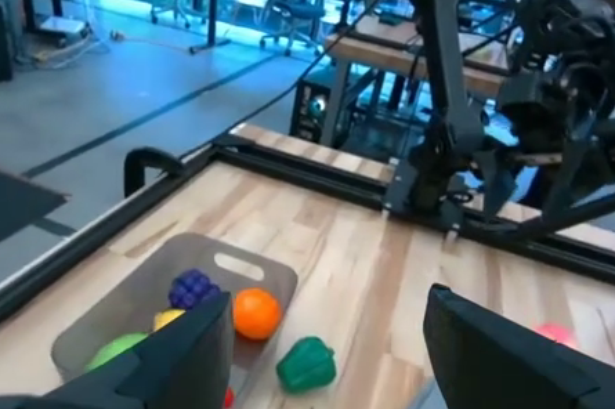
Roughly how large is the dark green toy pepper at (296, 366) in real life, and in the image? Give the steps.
True span ≈ 5.3 cm
Edge pixels: (277, 373), (332, 356)
Span in the image = √((332 - 277)² + (373 - 356)²) = 58 px
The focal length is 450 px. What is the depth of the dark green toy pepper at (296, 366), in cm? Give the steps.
Distance = focal length × true span / span in the image = 450 × 5.3 / 58 = 41.1 cm
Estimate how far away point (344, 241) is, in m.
0.65
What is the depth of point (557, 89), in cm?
41.4
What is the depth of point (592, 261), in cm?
67.8
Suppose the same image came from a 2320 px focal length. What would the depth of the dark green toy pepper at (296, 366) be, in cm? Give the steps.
Distance = focal length × true span / span in the image = 2320 × 5.3 / 58 = 212.0 cm
